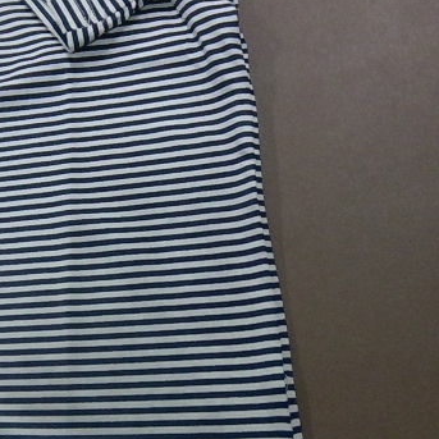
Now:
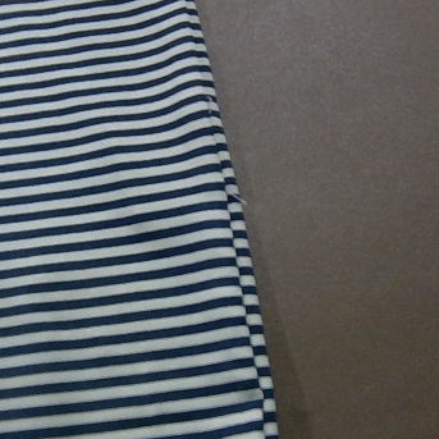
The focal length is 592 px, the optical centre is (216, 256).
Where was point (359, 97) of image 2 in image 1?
[398, 377]
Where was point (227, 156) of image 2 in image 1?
[298, 420]
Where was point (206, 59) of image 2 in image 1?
[287, 336]
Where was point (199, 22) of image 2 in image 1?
[283, 303]
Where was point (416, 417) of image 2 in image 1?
out of view
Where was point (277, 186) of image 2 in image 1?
out of view
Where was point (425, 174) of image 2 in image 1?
out of view
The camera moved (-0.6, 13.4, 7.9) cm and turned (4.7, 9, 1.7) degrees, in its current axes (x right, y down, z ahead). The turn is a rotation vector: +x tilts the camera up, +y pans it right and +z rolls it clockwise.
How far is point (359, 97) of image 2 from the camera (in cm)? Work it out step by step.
Match in image 1: (398, 377)
Lens distortion: small
Corrected for the turn = (398, 377) rotated by (-4.7, -9, -1.7) degrees = (307, 419)
Shift in y = 419 - 97 = 322 px
Pixels from centre = 419 - 256 = 163 px
Depth = (focal length * move down - pixels from centre * move ahead) / shift = (592 * 13.4 - 163 * 7.9) / 322 = (7932.8 - 1287.7) / 322 = 6645.1 / 322 = 20.6 cm
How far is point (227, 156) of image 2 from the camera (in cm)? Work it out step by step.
Match in image 1: (298, 420)
Lens distortion: small
Corrected for the turn = (298, 420) rotated by (-4.7, -9, -1.7) degrees = (211, 471)
Shift in y = 471 - 156 = 315 px
Pixels from centre = 471 - 256 = 215 px
Depth = (focal length * move down - pixels from centre * move ahead) / shift = (592 * 13.4 - 215 * 7.9) / 315 = (7932.8 - 1698.5) / 315 = 6234.3 / 315 = 19.8 cm
